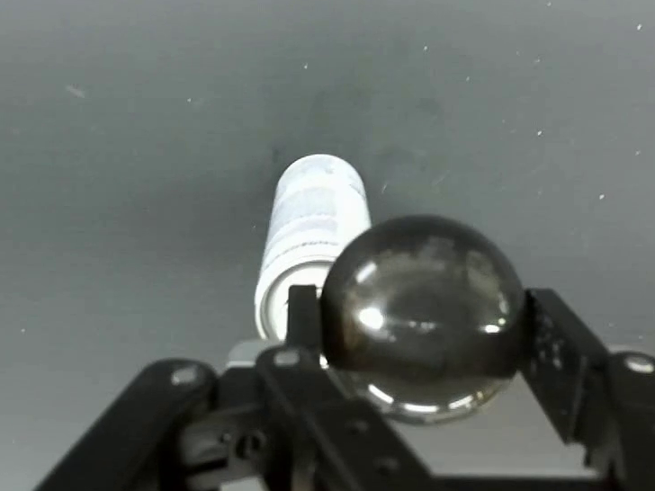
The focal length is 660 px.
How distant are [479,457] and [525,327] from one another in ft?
1.135

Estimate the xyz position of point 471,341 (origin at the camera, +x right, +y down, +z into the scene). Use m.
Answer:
(0.032, 0.021, 0.148)

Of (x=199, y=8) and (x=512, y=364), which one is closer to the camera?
(x=512, y=364)

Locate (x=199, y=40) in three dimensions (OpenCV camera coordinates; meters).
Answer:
(-0.070, -0.112, 0.358)

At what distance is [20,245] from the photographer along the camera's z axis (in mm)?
407

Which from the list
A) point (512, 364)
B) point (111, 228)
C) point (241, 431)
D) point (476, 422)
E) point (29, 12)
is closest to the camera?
point (241, 431)

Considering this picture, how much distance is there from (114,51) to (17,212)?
0.119m

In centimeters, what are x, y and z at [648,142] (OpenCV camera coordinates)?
(18.3, -5.9, 38.5)

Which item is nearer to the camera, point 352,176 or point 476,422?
point 352,176

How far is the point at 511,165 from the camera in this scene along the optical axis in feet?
1.277

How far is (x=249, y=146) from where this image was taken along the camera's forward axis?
383 millimetres

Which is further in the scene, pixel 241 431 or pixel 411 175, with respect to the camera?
pixel 411 175

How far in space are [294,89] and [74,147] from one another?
0.439 ft

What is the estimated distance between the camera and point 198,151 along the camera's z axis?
38.4 centimetres

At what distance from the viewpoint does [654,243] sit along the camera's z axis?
0.411 m

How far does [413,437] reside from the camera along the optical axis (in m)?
0.467

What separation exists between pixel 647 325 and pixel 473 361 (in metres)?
0.337

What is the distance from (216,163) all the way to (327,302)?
0.249 meters

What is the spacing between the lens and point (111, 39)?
35.7 centimetres

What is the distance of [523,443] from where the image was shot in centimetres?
47.2

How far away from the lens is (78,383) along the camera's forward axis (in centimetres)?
44.9

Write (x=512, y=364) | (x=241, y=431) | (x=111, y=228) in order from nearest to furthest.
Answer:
(x=241, y=431) < (x=512, y=364) < (x=111, y=228)

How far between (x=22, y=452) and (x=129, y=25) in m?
0.317
